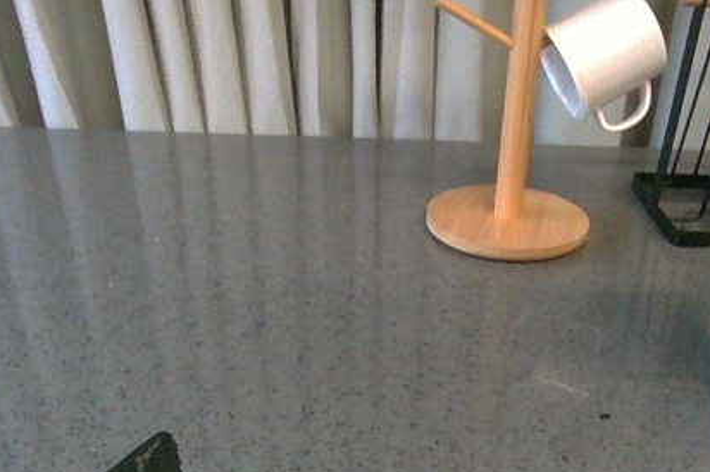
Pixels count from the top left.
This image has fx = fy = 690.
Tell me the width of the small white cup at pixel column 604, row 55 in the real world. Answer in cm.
7.8
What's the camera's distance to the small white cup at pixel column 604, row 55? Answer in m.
0.453
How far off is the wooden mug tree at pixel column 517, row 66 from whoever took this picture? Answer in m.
0.470
